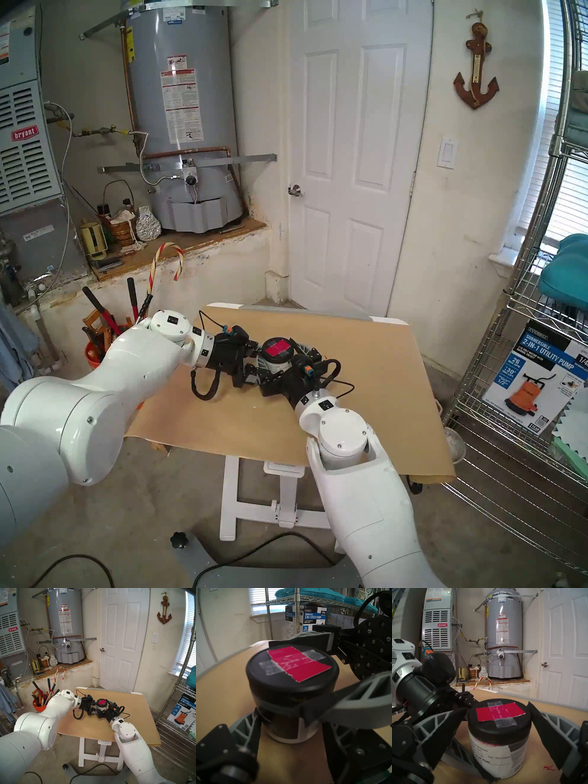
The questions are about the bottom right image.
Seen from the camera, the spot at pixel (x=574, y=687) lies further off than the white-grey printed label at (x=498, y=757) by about 29.9 inches.
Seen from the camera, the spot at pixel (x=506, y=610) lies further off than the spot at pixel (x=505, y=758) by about 47.8 inches.
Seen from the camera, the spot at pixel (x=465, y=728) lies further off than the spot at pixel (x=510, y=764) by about 4.3 inches.
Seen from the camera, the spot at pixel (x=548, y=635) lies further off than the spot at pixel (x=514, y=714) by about 39.6 inches.
